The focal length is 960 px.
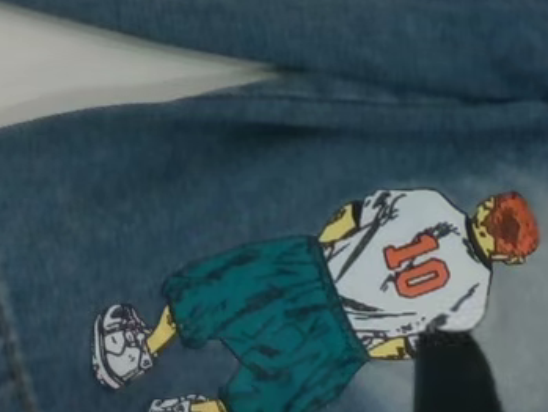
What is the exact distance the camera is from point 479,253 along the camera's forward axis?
0.305 meters

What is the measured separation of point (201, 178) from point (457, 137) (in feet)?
0.275

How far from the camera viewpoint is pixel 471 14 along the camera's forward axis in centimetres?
31.8

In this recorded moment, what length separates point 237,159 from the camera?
0.983 feet

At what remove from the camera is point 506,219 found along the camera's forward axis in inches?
12.13

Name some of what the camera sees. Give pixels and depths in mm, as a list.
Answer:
- printed leg [302, 312]: 294 mm

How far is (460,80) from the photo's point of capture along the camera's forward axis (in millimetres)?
312

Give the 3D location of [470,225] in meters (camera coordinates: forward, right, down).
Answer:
(0.306, 0.063, 0.006)

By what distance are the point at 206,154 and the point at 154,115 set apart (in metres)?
0.020

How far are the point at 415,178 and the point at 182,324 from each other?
0.087 m

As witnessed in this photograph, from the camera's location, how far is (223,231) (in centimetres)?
29.6

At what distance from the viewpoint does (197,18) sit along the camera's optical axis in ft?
1.008

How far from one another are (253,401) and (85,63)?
0.116 meters

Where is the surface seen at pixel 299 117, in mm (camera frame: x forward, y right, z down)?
(304, 8, -28)

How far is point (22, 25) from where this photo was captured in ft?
0.987
